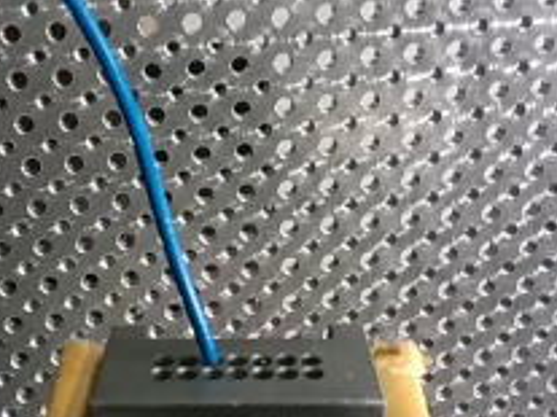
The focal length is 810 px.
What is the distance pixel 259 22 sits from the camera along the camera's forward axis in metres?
0.367

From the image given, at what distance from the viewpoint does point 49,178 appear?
1.233 ft

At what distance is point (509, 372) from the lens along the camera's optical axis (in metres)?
0.436

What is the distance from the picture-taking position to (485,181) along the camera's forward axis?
402 mm

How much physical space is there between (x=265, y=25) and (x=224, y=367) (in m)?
0.270

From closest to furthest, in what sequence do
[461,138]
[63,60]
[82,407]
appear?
[82,407]
[63,60]
[461,138]

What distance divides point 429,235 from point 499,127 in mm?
61

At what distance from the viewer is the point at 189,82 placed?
1.215ft

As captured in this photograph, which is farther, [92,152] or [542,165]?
[542,165]

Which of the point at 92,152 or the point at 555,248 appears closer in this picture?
the point at 92,152

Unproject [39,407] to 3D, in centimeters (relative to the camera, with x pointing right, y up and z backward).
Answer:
(-12.4, -10.3, -41.0)

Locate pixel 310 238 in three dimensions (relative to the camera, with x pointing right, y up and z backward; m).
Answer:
(0.016, -0.015, -0.400)

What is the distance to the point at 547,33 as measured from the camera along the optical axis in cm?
38.5

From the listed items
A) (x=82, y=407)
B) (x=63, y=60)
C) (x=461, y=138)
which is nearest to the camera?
(x=82, y=407)

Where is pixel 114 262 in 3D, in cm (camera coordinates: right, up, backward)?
(-8.1, -2.6, -39.3)

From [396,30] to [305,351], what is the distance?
27.8cm

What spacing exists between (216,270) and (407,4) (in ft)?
0.504

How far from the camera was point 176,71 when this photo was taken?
1.209 ft

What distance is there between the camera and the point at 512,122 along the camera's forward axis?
1.296ft

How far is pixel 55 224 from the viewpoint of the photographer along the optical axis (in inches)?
15.06

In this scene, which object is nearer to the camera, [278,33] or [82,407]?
[82,407]

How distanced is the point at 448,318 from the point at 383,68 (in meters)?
0.134

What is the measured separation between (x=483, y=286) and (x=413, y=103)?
104mm
